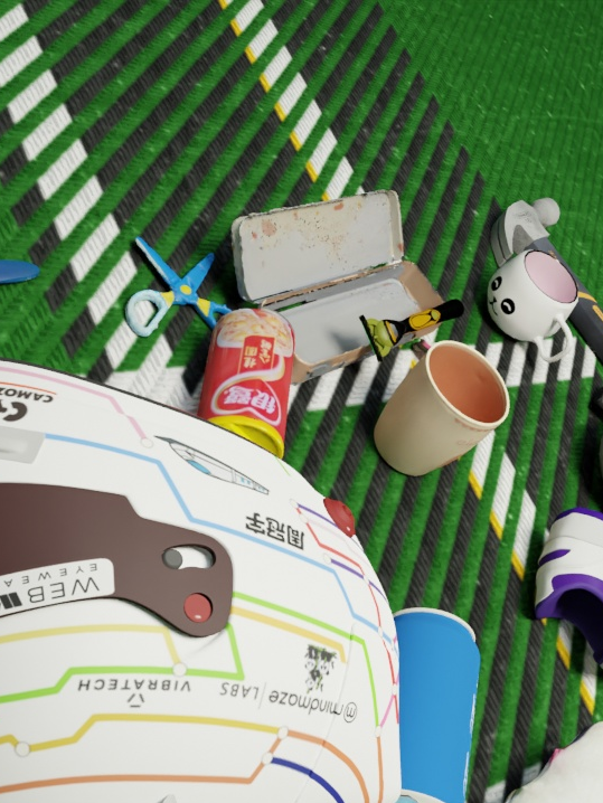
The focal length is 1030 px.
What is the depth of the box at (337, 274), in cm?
93.4
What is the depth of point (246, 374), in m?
0.76
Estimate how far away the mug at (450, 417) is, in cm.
88.2
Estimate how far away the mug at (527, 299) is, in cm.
107.3
